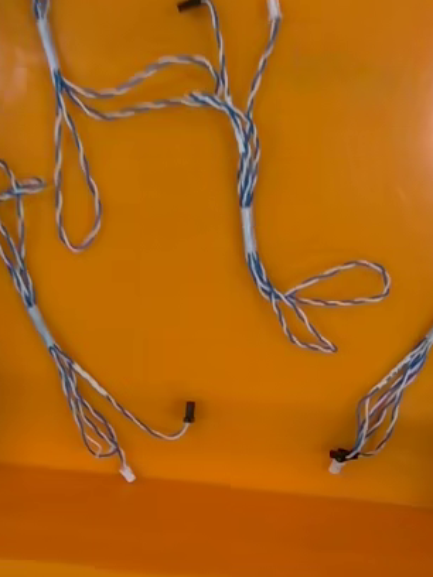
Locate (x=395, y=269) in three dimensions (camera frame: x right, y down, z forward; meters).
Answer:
(0.082, -0.008, 0.262)

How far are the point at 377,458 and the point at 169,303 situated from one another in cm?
13.4

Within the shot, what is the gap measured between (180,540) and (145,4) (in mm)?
228

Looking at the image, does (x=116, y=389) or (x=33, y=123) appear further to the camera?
(x=116, y=389)

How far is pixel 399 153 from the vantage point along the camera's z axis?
0.251 metres

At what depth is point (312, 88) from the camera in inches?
9.58

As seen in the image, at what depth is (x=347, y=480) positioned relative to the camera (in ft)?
0.936

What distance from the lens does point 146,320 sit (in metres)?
0.261

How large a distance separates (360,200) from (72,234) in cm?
12.9

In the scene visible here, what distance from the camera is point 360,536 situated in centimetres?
26.4

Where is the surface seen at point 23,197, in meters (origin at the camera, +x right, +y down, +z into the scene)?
(-0.085, -0.040, 0.247)

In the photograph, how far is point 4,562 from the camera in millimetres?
215

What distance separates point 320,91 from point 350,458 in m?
0.173

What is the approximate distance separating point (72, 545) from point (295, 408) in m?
0.122

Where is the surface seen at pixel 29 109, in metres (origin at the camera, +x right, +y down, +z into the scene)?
(-0.079, -0.075, 0.240)

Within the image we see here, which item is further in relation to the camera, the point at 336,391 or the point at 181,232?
the point at 336,391

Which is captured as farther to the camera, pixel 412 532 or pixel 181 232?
pixel 412 532

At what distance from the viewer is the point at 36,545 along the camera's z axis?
225 millimetres

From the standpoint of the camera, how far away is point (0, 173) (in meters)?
0.245

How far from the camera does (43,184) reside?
0.806 ft

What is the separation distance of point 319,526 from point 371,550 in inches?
1.03
